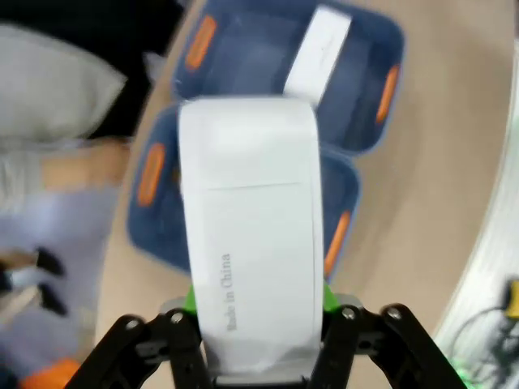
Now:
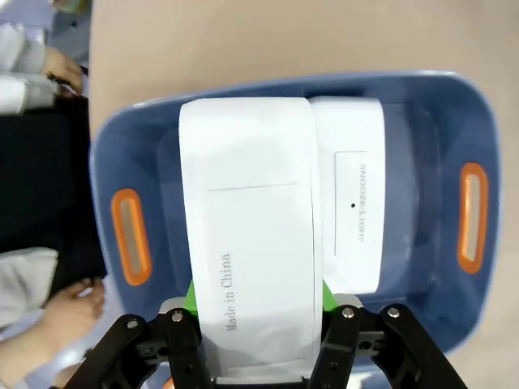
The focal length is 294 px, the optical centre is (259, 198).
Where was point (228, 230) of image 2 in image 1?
moved
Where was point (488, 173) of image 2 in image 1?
[397, 67]
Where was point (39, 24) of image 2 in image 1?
out of view
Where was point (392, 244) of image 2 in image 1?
[339, 116]
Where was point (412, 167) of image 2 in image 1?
[364, 79]
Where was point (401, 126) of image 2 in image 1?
[364, 57]
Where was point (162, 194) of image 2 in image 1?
[220, 45]
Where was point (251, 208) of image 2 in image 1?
moved
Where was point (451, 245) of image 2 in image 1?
[374, 121]
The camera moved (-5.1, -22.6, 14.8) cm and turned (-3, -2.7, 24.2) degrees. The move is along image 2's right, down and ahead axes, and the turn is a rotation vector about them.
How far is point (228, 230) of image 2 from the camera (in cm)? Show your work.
In image 1: it moved, so can't triangulate
Depth ≈ 10.4 cm
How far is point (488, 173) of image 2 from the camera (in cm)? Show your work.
In image 1: (397, 67)
Lens distortion: too large to triangulate
Depth ≈ 15.4 cm
